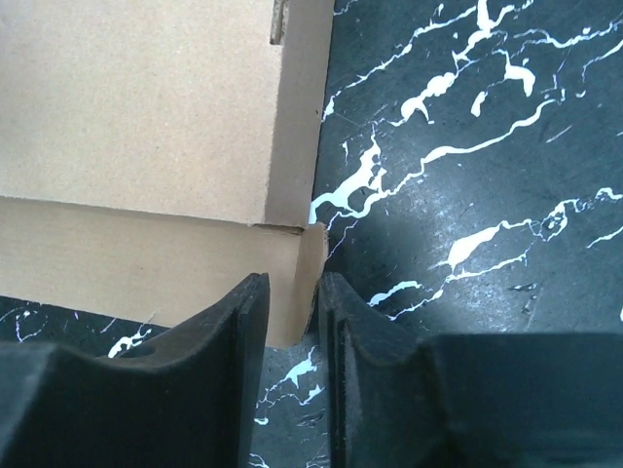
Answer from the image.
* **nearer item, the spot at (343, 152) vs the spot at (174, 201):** The spot at (174, 201)
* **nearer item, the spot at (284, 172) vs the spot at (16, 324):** The spot at (284, 172)
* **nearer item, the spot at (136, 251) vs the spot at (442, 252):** The spot at (442, 252)
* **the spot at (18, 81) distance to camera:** 15.2 centimeters
